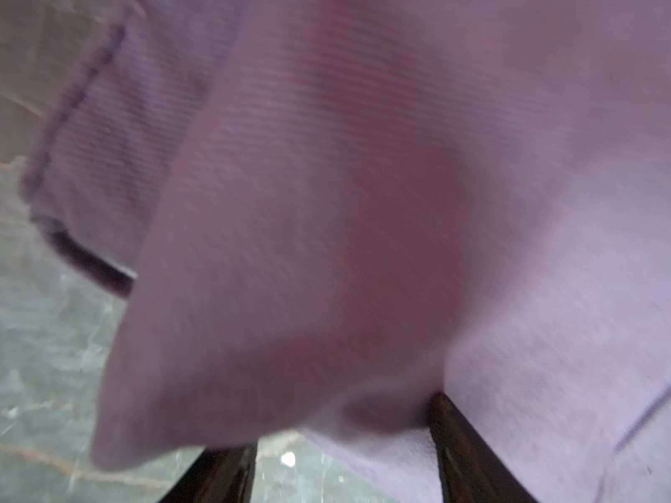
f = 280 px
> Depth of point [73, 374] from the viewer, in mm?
98 millimetres
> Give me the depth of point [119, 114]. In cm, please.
7.9 centimetres
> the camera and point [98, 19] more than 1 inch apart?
yep
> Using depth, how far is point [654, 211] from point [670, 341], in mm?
48 millimetres
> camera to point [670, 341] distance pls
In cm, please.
9.9 centimetres
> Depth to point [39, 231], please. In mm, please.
84 millimetres
